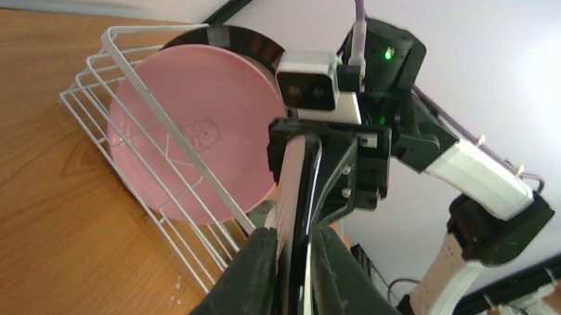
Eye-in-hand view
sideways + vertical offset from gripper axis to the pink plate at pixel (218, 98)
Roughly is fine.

left by 0.08 metres, down by 0.08 metres

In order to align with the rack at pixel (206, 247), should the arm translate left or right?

left

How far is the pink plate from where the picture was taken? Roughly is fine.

roughly 0.41 metres

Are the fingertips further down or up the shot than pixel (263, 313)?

up

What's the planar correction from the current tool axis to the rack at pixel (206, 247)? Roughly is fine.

left by 0.11 metres, down by 0.27 metres

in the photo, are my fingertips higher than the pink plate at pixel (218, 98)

no

